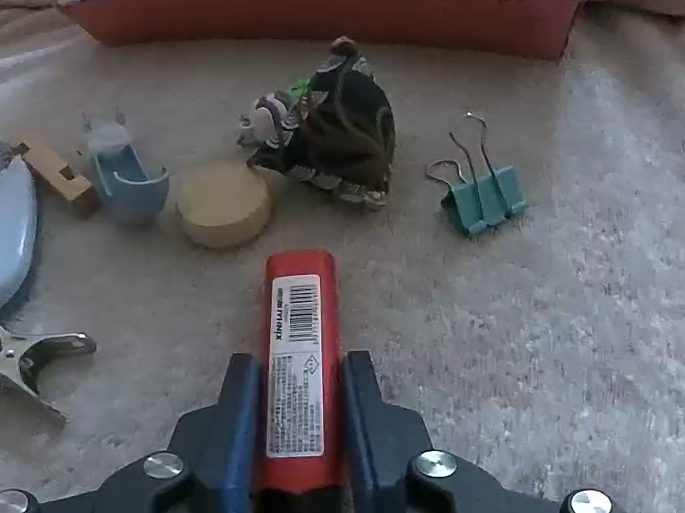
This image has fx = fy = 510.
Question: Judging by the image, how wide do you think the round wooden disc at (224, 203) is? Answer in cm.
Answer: Approximately 3.3 cm.

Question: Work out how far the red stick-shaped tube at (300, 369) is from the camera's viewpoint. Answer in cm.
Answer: It's about 11.7 cm away.

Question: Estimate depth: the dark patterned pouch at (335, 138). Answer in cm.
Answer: I'd estimate 15.2 cm.

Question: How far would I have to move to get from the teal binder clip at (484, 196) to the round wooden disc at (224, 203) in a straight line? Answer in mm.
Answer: roughly 83 mm

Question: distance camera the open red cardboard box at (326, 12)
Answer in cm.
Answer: About 22.5 cm from the camera.

